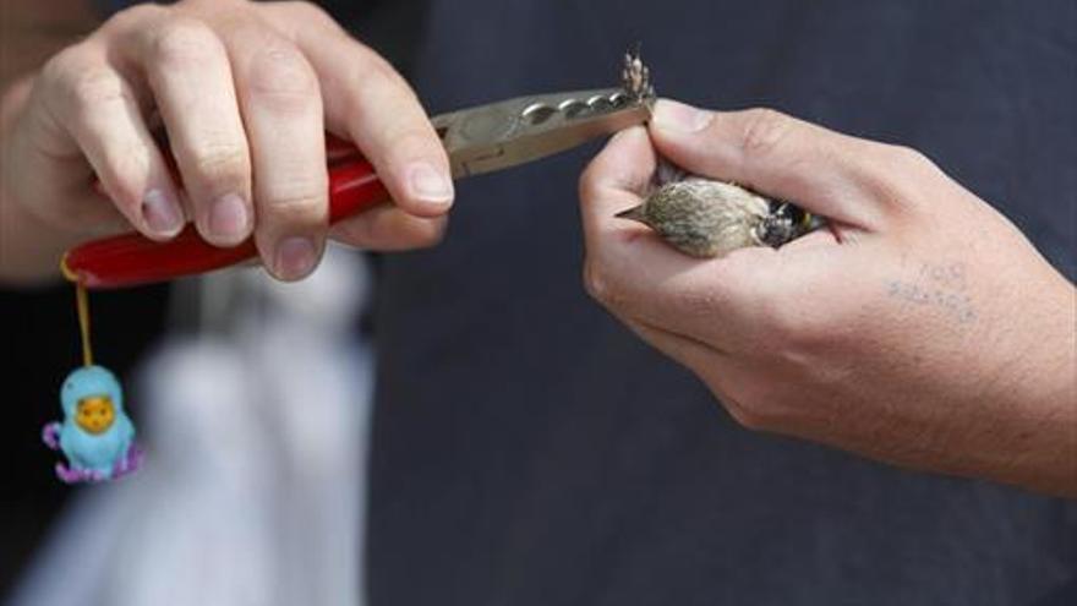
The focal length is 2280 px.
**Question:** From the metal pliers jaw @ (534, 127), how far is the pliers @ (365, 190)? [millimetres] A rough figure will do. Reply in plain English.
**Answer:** Roughly 53 mm in a straight line.

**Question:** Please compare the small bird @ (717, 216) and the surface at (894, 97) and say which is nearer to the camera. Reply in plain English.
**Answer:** The small bird @ (717, 216) is in front.

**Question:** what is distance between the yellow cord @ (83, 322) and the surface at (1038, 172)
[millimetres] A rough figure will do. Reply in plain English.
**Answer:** My estimate is 290 mm.

